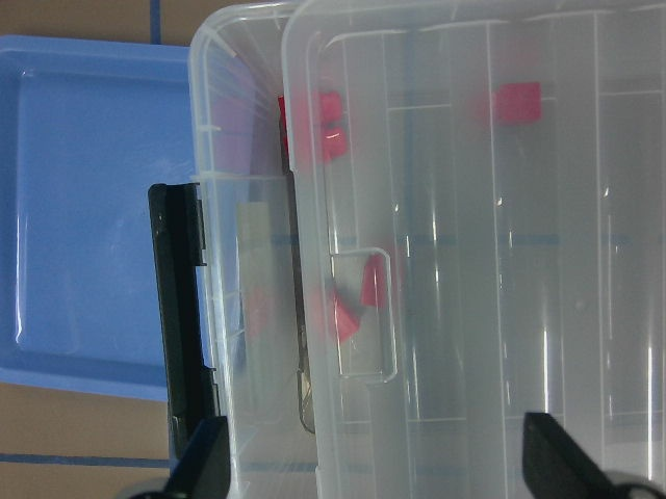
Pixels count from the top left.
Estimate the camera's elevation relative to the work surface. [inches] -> The camera is at 18.3 inches.
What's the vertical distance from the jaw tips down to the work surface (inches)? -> The drop is 12.2 inches.
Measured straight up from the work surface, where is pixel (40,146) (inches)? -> It's 0.0 inches up.
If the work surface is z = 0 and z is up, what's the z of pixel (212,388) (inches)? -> Its height is 6.5 inches.
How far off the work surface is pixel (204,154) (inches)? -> It's 6.6 inches up.
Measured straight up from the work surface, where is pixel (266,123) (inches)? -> It's 1.9 inches up.
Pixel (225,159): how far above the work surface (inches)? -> It's 5.9 inches up.
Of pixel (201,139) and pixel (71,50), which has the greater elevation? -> Pixel (201,139) is higher.
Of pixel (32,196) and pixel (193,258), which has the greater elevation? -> Pixel (193,258) is higher.
